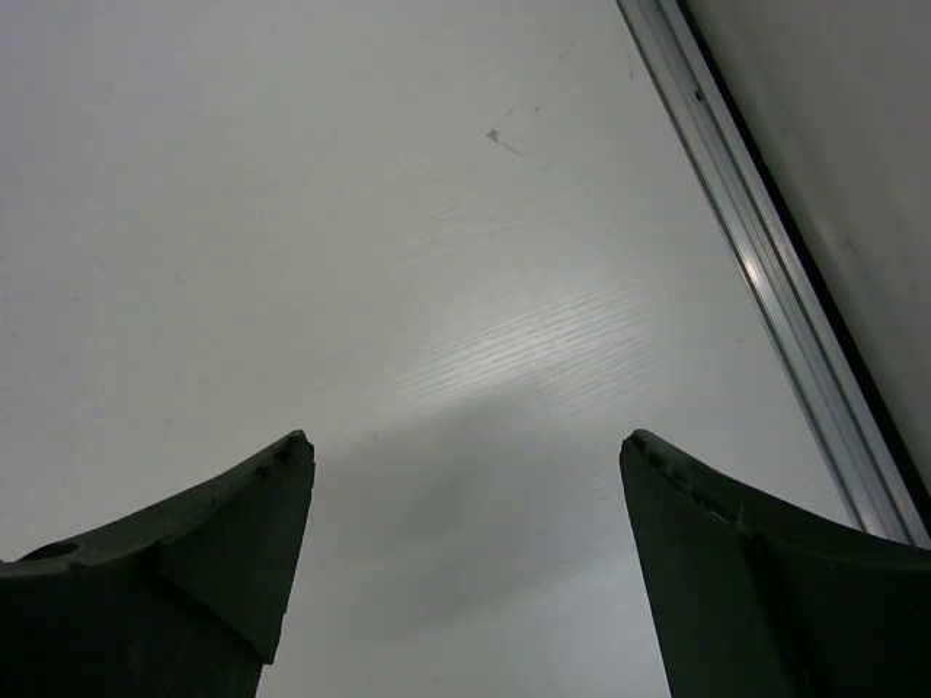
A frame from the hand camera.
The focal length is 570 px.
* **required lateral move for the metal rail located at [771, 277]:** right
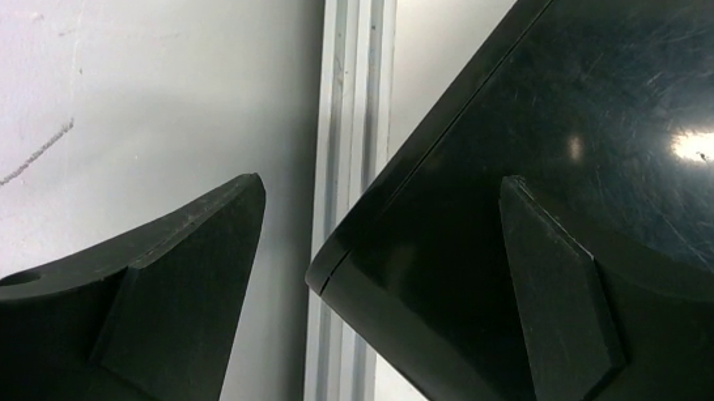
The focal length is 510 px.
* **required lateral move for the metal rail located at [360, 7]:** left
